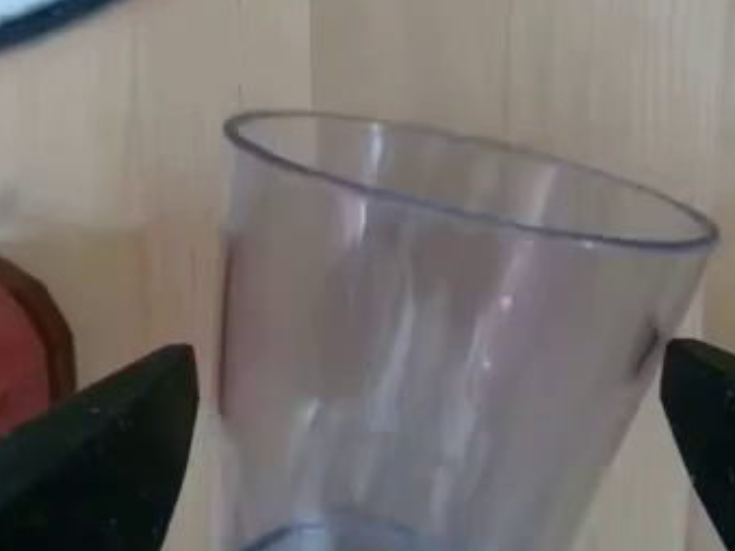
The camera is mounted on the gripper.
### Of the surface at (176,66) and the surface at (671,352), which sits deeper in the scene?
surface at (176,66)

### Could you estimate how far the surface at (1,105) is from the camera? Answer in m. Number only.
0.19

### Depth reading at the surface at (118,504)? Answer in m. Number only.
0.08

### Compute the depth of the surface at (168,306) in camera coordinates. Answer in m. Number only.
0.19

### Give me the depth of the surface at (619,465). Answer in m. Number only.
0.18

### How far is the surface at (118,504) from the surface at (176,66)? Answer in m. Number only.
0.13

